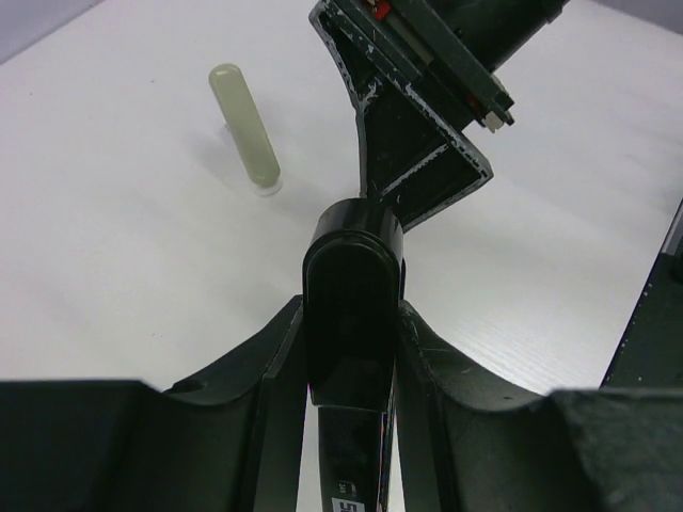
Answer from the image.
Which sits in front relative to the camera, the spot at 28,173 or the pale olive-grey short bar at 247,127? Answer: pale olive-grey short bar at 247,127
hey which is further back, the spot at 510,262 or the spot at 644,118 Answer: spot at 644,118
Need depth of the spot at 110,332 from the camera. Answer in m. No need to be exact. Number only. Answer: 0.34
